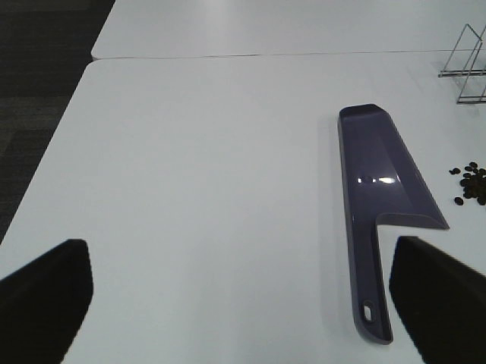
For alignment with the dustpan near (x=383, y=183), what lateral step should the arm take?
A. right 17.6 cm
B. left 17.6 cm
A.
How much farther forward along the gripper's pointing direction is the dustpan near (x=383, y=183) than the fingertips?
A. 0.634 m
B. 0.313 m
B.
